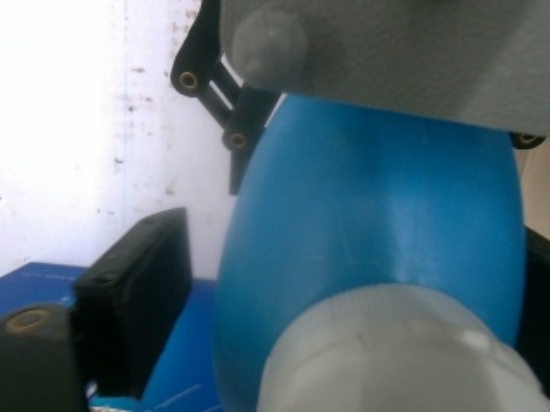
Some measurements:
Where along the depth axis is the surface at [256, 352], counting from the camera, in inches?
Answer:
approximately 3 in
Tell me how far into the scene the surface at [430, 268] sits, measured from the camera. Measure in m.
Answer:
approximately 0.07 m
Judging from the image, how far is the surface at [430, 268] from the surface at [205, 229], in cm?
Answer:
approximately 27 cm
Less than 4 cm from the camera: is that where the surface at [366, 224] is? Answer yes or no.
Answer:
no
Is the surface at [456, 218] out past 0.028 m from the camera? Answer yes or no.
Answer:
yes
